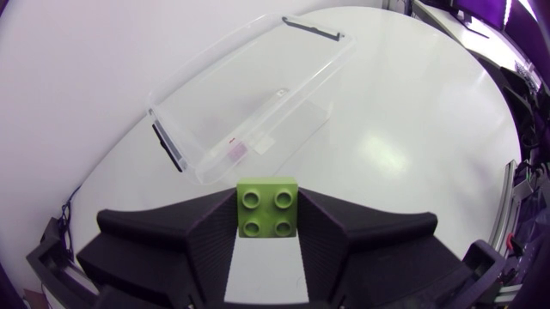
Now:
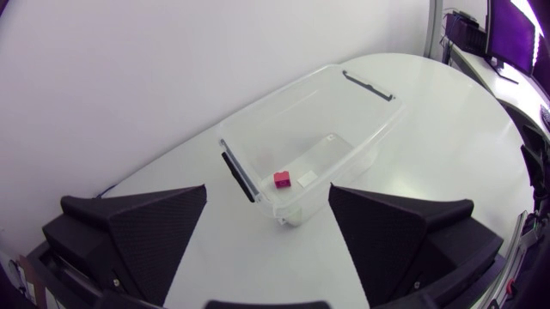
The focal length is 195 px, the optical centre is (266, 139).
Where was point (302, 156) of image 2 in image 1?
[252, 117]
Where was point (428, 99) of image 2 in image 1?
[389, 47]
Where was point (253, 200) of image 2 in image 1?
[180, 169]
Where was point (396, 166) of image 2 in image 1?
[359, 116]
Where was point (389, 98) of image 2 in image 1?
[337, 37]
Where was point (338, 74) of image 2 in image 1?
[277, 21]
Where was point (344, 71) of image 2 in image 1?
[283, 18]
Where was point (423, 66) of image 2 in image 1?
[383, 18]
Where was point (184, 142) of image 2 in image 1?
[135, 125]
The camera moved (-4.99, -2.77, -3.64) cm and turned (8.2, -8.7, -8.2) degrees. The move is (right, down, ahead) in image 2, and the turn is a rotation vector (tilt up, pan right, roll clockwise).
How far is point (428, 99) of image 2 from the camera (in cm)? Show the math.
Match in image 1: (389, 47)
Lens distortion: too large to triangulate
Estimated depth ≈ 47.3 cm
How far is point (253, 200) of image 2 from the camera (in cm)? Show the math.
Match in image 1: (180, 169)
Lens distortion: too large to triangulate
Estimated depth ≈ 23.2 cm
